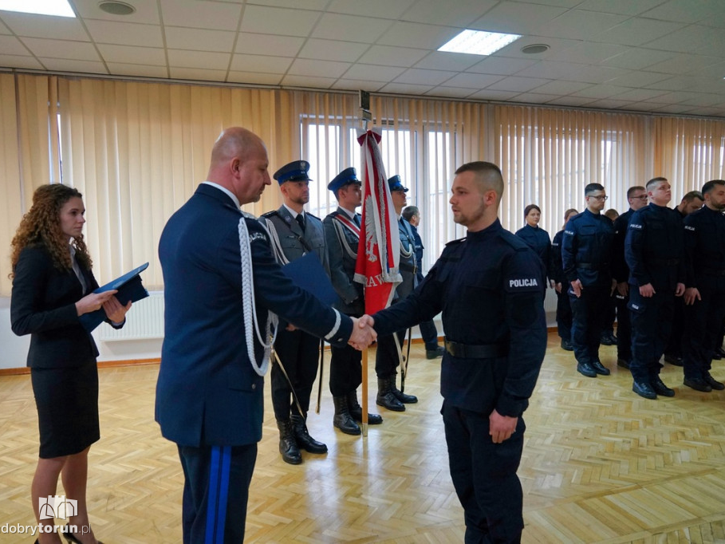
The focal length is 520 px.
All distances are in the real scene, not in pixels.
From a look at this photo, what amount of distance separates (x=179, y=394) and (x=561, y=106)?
689 centimetres

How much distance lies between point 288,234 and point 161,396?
5.45ft

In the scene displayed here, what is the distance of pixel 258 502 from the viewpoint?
103 inches

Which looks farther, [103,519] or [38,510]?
[103,519]

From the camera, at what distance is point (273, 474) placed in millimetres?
2942

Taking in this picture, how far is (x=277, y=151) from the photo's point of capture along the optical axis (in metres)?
5.98

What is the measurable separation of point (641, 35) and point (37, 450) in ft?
18.6

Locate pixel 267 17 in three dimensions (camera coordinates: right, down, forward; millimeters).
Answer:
(-726, -1946, 4034)

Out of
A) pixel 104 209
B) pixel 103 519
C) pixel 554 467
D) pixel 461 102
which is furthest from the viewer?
pixel 461 102

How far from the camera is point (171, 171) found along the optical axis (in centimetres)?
569

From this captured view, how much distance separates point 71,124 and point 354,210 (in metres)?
3.56

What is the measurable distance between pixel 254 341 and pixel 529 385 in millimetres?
878

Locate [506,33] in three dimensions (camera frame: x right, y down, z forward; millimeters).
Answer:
(1234, -2045, 4485)

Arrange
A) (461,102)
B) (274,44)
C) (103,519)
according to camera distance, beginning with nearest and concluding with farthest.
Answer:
(103,519), (274,44), (461,102)

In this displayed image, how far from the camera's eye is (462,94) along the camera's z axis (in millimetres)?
6407

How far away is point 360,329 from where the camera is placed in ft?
6.43

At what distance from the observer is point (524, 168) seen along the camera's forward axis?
6956mm

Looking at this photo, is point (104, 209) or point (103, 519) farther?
point (104, 209)

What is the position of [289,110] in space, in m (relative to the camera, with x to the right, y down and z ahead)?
(-0.83, -1.85, 6.02)

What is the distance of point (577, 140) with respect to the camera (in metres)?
7.17

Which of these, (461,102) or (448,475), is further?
(461,102)

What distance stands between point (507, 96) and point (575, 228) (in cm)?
232

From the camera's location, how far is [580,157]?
23.6 feet
